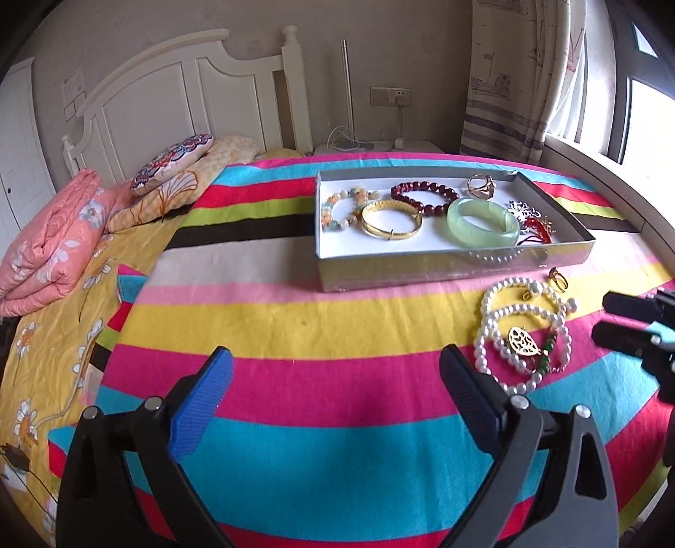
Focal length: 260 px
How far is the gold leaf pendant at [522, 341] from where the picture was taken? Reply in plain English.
13.8 cm.
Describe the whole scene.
A table covered with a brightly striped cloth stands in a bedroom, with a shallow box of bracelets and bangles on it and some pearl-like beaded jewelry lying beside the box. Dark gripper jaws reach in from the bottom of the view. Behind the table are a bed with a white headboard and patterned bedding, and a curtained window on the right.
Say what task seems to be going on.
Jewelry seems to be being sorted into or out of a shallow box.
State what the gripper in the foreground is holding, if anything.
The gripper in the foreground is open and holding nothing.
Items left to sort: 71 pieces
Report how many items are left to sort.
There are 71 pieces left to sort.
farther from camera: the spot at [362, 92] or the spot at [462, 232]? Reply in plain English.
The spot at [362, 92] is further away.
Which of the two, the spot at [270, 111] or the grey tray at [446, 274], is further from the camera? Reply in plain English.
Looks like the spot at [270, 111].
